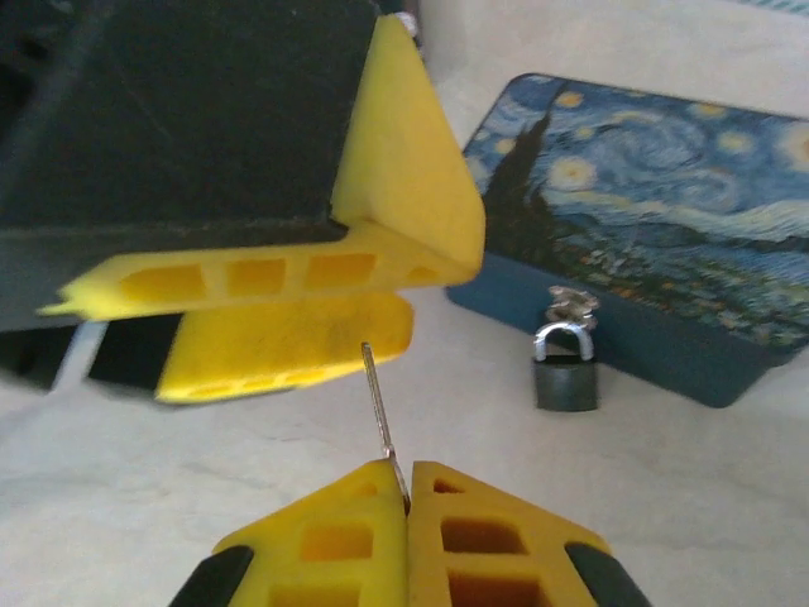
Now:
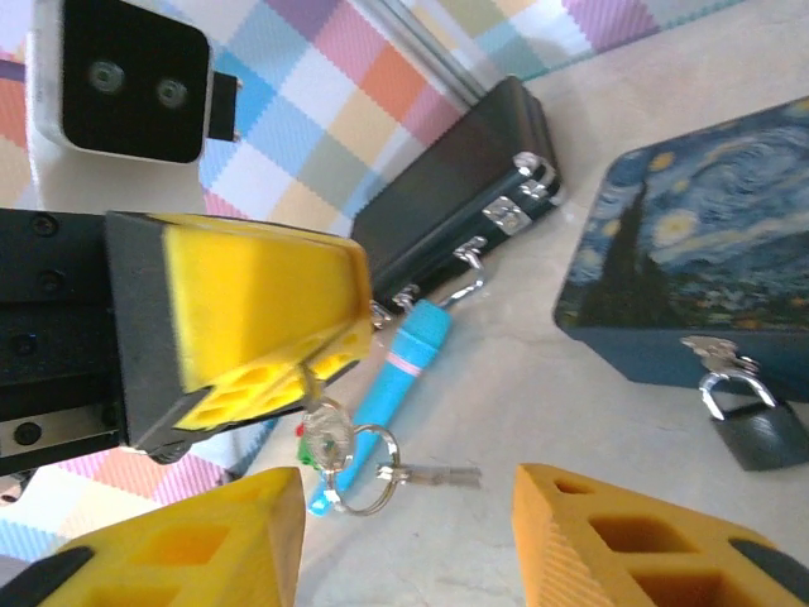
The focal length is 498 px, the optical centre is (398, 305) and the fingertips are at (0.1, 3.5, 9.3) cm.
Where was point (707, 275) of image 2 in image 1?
[594, 233]
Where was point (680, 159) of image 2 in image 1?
[587, 107]
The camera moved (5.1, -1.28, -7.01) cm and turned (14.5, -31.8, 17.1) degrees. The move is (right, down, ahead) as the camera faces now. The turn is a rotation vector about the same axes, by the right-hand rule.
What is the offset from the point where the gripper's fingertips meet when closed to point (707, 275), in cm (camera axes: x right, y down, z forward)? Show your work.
In image 1: (594, 233)
Lens distortion: small
With the camera's turn undone = (594, 233) rotated by (-14.5, 31.8, -17.1) degrees = (1013, 221)
Parallax in x = 1013 − 707 = 306 px
Pixels from centre = 1013 − 398 = 615 px
Depth = (focal length × move right − pixels from centre × move ahead) / parallax = (498 × 5.1 − 615 × (-7.01)) / 306 = (2539.8 − (-4311.15)) / 306 = 6850.95 / 306 = 22.4 cm
Right of the camera = (x − centre x) × depth / focal length = (707 − 398) × 22.4 / 498 = 13.9 cm
Down from the camera = (y − centre y) × depth / focal length = (275 − 305) × 22.4 / 498 = -1.3 cm
Offset = (right, down, depth) − fingertips = (13.9, -1.3, 22.4) − (0.1, 3.5, 9.3) = (13.8, -4.8, 13.1) cm
Between the fingers? no
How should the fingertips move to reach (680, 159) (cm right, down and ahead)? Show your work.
In image 1: (587, 107)
Lens distortion: small
With the camera's turn undone = (587, 107) rotated by (-14.5, 31.8, -17.1) degrees = (902, 81)
Parallax in x = 902 − 680 = 222 px
Pixels from centre = 902 − 398 = 504 px
Depth = (focal length × move right − pixels from centre × move ahead) / parallax = (498 × 5.1 − 504 × (-7.01)) / 222 = (2539.8 − (-3533.04)) / 222 = 6072.84 / 222 = 27.4 cm
Right of the camera ≈ 15.7 cm
Down from the camera ≈ -8.1 cm
Offset = (right, down, depth) − fingertips = (15.7, -8.1, 27.4) − (0.1, 3.5, 9.3) = (15.6, -11.6, 18.1) cm
Between the fingers? no
